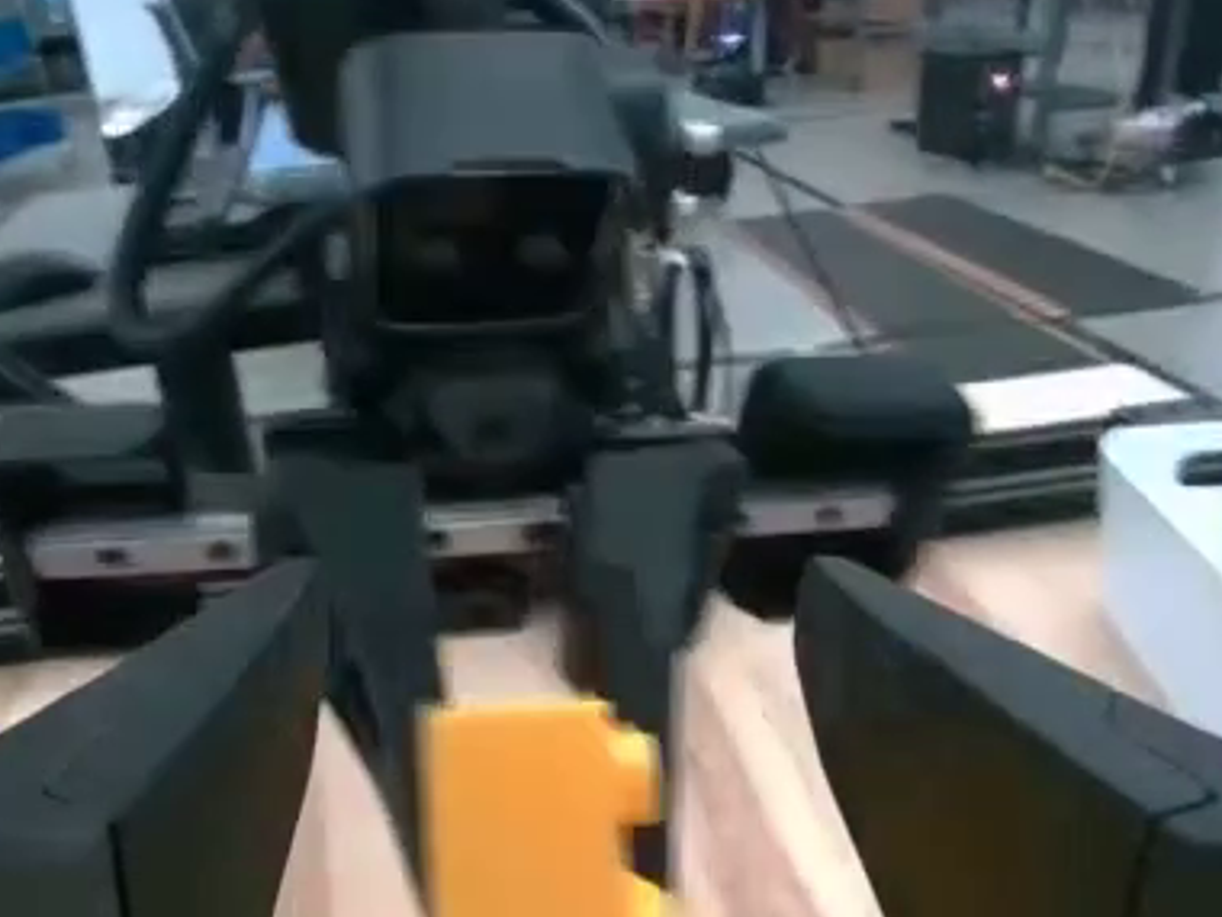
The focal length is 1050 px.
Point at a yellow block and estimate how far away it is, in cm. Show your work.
Position in the image: (541, 777)
Endpoints: (430, 861), (626, 847)
Apparent span = √((626 - 430)² + (861 - 847)²) = 196 px
True span ≈ 2.2 cm
Depth = focal length × true span / apparent span = 1050 × 2.2 / 196 = 11.8 cm
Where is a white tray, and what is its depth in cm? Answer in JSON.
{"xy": [1207, 609], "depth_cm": 38.1}
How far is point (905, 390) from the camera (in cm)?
20.7
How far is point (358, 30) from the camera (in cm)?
22.3
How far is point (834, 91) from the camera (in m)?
5.377
